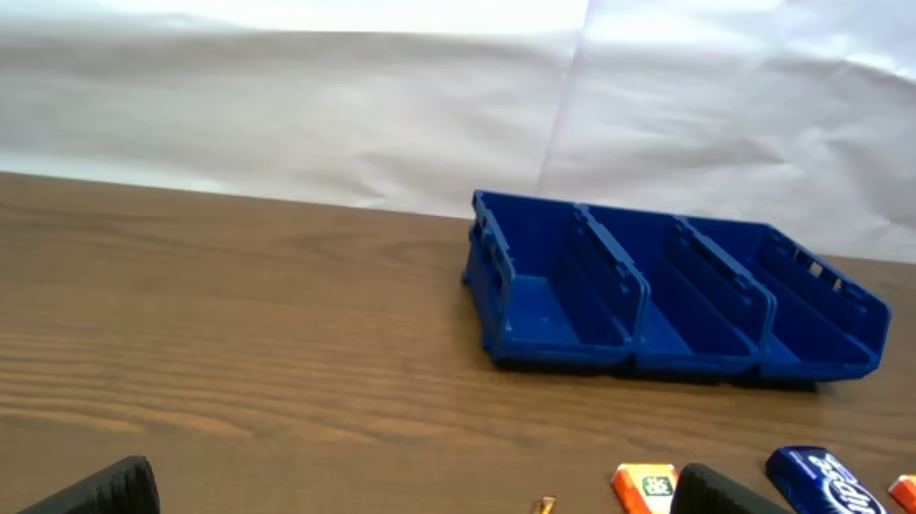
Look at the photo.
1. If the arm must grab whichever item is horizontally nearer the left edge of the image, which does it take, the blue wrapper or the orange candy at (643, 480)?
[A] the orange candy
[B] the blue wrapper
A
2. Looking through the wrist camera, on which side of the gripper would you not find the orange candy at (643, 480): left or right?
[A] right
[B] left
B
